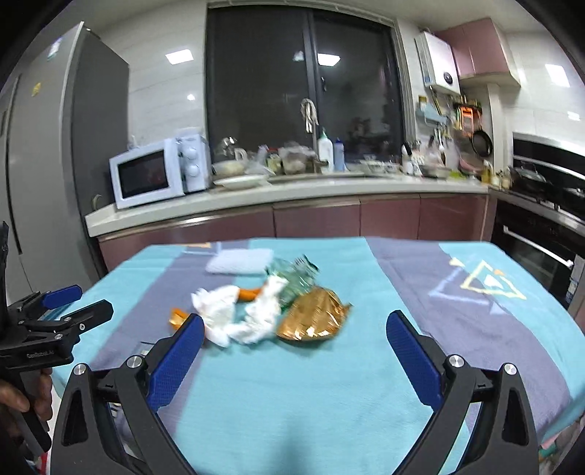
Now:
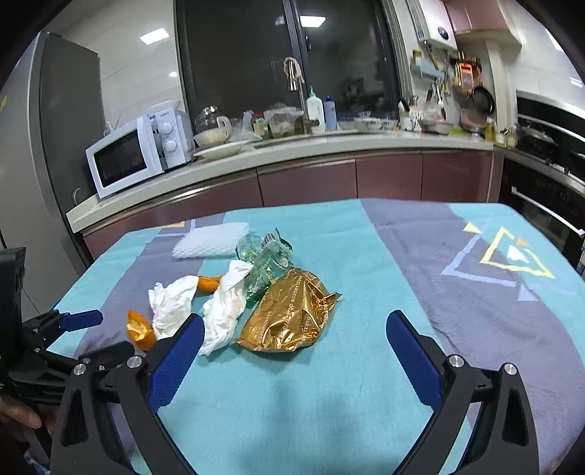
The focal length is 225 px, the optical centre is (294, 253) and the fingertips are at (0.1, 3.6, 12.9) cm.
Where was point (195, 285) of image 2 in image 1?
[236, 293]
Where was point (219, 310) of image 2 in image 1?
[264, 310]
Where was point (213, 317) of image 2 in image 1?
[260, 315]
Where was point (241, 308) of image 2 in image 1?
[277, 312]
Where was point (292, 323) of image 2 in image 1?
[320, 322]
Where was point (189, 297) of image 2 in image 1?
[232, 301]
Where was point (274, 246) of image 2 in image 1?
[302, 268]
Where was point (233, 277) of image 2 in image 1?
[273, 288]
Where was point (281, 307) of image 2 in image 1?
[310, 311]
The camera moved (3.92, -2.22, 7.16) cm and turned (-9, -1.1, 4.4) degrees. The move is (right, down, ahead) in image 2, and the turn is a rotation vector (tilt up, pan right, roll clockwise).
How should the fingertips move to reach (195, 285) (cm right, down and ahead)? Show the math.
Same point in image 1: (236, 293)
Lens distortion: too large to triangulate
Estimated depth ≈ 22.9 cm
Right of the camera ≈ -10.8 cm
Down from the camera ≈ 3.5 cm
From the fingertips = (right, down, depth) − fingertips = (-10.8, 3.5, 22.9) − (0.1, 3.6, 12.9) = (-10.9, -0.1, 10.0) cm
Between the fingers? no
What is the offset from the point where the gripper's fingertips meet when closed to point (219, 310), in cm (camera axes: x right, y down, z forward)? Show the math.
Same point in image 1: (264, 310)
Lens distortion: too large to triangulate
Estimated depth ≈ 19.1 cm
Right of the camera ≈ -6.7 cm
Down from the camera ≈ 5.2 cm
From the fingertips = (right, down, depth) − fingertips = (-6.7, 5.2, 19.1) − (0.1, 3.6, 12.9) = (-6.8, 1.6, 6.2) cm
Between the fingers? no
